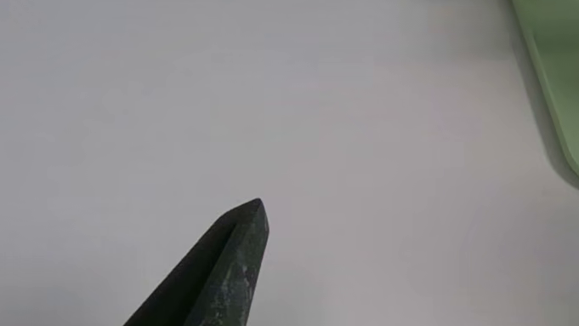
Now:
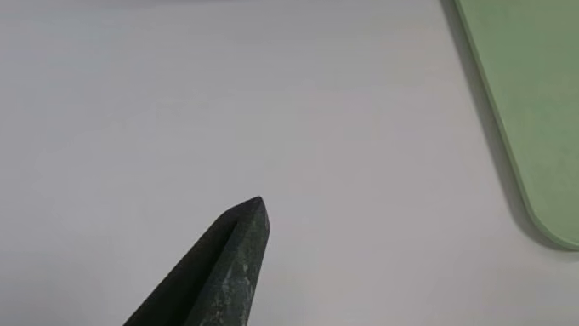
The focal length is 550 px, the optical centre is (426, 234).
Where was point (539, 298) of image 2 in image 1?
[576, 237]
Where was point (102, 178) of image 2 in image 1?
[171, 109]
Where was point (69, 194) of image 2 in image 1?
[141, 122]
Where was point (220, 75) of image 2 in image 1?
[281, 25]
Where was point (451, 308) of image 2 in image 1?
[492, 241]
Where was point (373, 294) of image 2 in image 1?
[418, 224]
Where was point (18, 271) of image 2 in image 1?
[93, 187]
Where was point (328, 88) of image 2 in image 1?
[380, 40]
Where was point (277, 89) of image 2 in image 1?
[333, 39]
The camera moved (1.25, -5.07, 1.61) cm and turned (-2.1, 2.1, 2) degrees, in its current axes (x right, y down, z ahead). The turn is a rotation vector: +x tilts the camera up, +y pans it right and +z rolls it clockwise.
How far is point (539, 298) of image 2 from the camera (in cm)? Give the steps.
Same point in image 1: (576, 237)
Lens distortion: small
Corrected for the turn = (576, 237) rotated by (2.1, -2.1, -2) degrees = (554, 212)
Disparity in y = 212 - 298 = -86 px
Pixels from centre = 212 - 234 = -22 px
Depth = (focal length * move down - pixels from centre * move ahead) / disparity = (550 * (-5.07) - (-22) * 1.61) / (-86) = (-2788.5 - (-35.42)) / (-86) = -2753.08 / (-86) = 32.0 cm
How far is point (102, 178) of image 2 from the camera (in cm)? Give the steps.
Same point in image 1: (171, 109)
Lens distortion: small
Corrected for the turn = (171, 109) rotated by (2.1, -2.1, -2) degrees = (139, 95)
Disparity in y = 95 - 178 = -83 px
Pixels from centre = 95 - 234 = -139 px
Depth = (focal length * move down - pixels from centre * move ahead) / disparity = (550 * (-5.07) - (-139) * 1.61) / (-83) = (-2788.5 - (-223.79)) / (-83) = -2564.71 / (-83) = 30.9 cm
